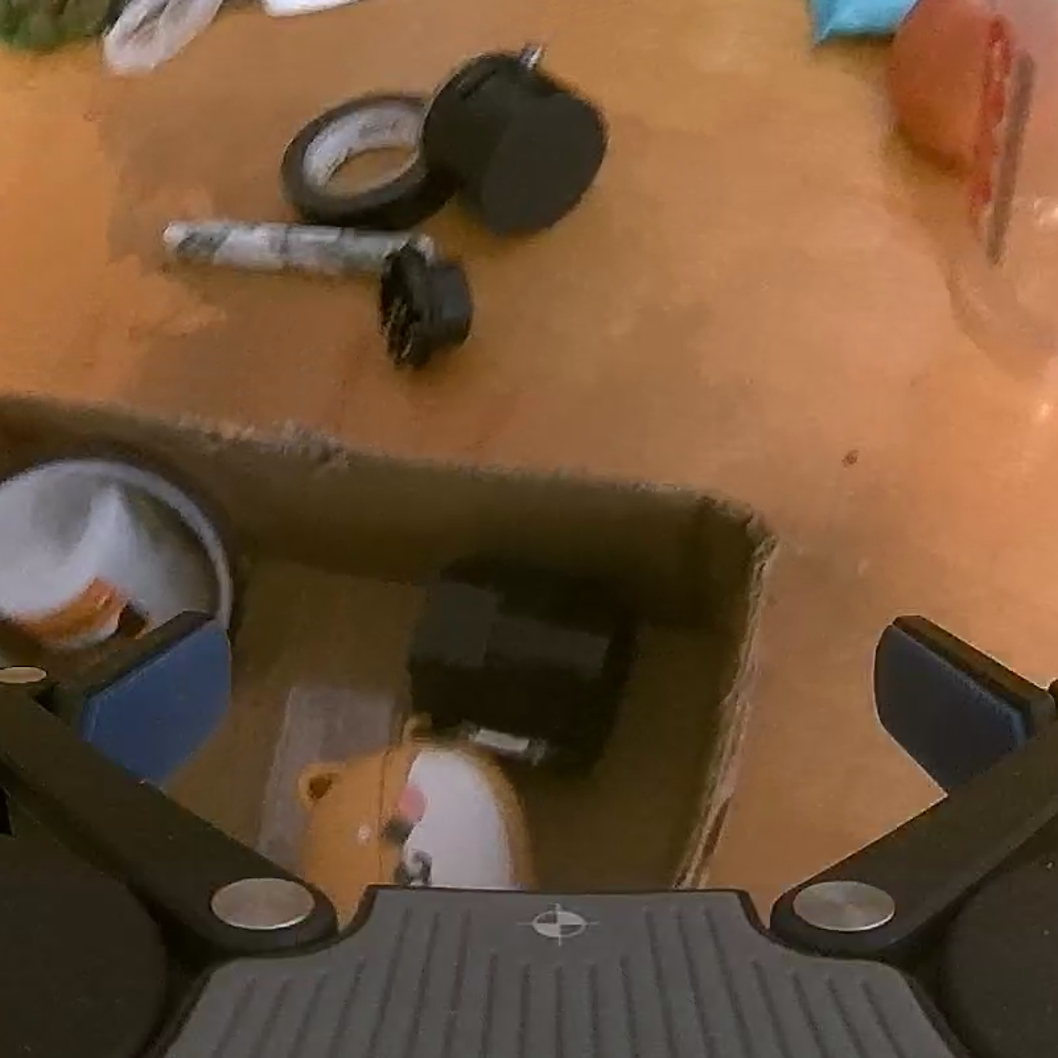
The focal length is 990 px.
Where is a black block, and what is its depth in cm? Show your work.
Pixel: (523, 655)
Edge pixels: (410, 643), (625, 689)
Size in the image = sqrt((625 - 410)^2 + (689 - 643)^2) = 220 px
Actual size ≈ 5.3 cm
Distance from the camera = focal length * actual size / size in the image = 990 * 5.3 / 220 = 23.9 cm
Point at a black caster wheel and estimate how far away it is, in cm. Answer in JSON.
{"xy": [523, 141], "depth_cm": 33.1}
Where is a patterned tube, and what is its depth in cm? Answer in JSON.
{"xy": [278, 245], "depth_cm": 36.8}
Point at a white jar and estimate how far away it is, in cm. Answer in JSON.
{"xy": [89, 569], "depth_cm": 23.5}
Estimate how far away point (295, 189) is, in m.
0.380
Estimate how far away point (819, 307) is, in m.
0.328
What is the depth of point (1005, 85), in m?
0.233
